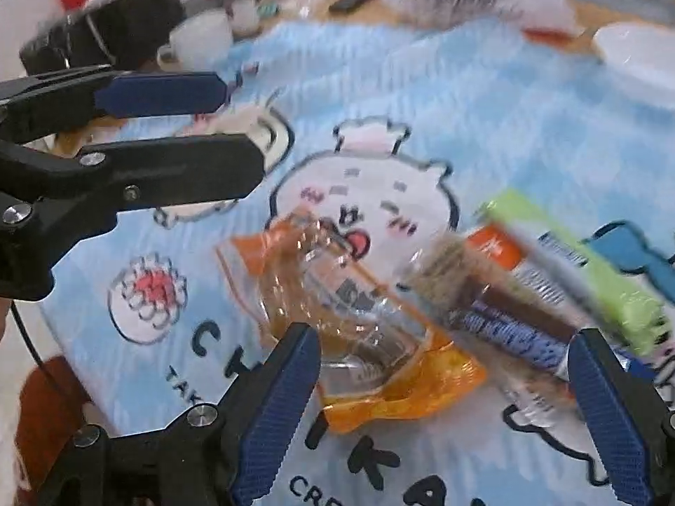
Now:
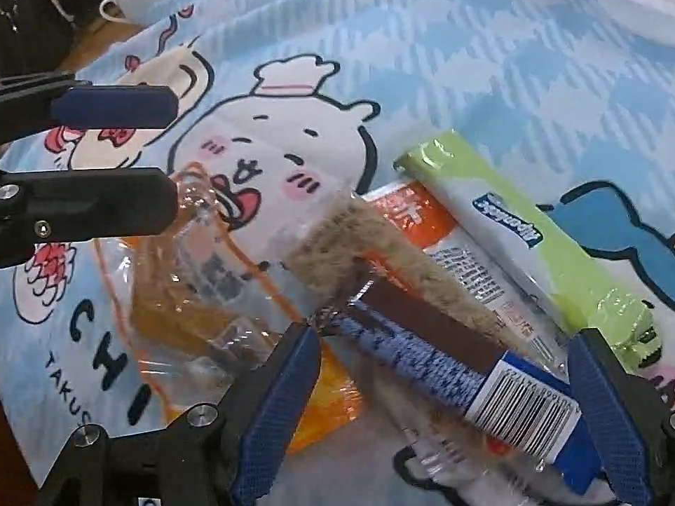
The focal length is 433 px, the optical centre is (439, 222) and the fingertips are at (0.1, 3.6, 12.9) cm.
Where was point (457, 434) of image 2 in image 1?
[547, 390]
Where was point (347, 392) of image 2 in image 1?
[466, 369]
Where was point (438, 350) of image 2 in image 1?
[537, 331]
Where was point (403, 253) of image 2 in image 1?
[497, 274]
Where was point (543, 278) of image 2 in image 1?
[589, 288]
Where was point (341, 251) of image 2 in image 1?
[455, 273]
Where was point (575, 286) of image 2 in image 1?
[611, 291]
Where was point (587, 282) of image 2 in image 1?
[618, 288]
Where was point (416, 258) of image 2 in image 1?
[506, 277]
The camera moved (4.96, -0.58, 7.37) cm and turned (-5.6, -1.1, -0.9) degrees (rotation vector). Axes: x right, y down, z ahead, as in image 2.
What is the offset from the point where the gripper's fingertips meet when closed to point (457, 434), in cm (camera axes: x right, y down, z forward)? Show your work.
Same point in image 1: (547, 390)
Lens distortion: too large to triangulate
Depth: about 13.5 cm
Right of the camera: about 0.6 cm
Down from the camera: about 7.2 cm
From the fingertips = (right, down, depth) - fingertips = (0.6, 7.2, 13.5) - (0.1, 3.6, 12.9) = (0.5, 3.6, 0.6) cm
If I closed now, would that point be between the fingertips? no
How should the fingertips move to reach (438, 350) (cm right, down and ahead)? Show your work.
Same point in image 1: (537, 331)
Lens distortion: small
Without the rotation = (537, 331) rotated by (5.6, 1.1, 0.9) degrees = (542, 289)
Parallax in x = 542 - 438 = 104 px
Pixels from centre = 542 - 439 = 103 px
Depth = (focal length * move right - pixels from centre * move ahead) / parallax = (433 * 4.96 - 103 * 7.37) / 104 = (2147.68 - 759.11) / 104 = 1388.57 / 104 = 13.4 cm
Right of the camera = (x - centre x) * depth / focal length = (438 - 439) * 13.4 / 433 = 0.0 cm
Down from the camera = (y - centre y) * depth / focal length = (350 - 222) * 13.4 / 433 = 4.0 cm
From the fingertips = (right, down, depth) - fingertips = (0.0, 4.0, 13.4) - (0.1, 3.6, 12.9) = (-0.1, 0.4, 0.5) cm
If I closed now, would that point be between the fingertips? yes
